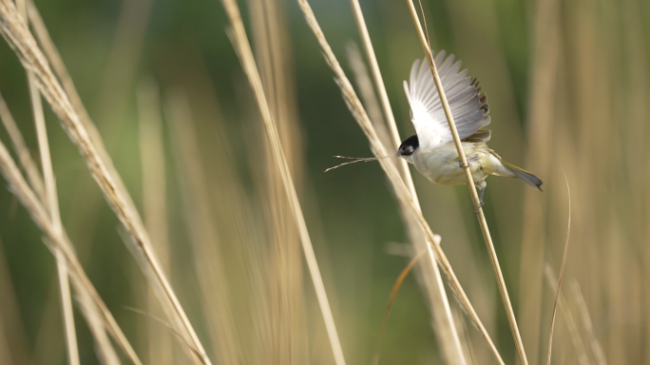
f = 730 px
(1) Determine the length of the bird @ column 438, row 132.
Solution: It measures roughly 0.095 m.
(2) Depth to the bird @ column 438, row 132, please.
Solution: Approximately 0.447 m.
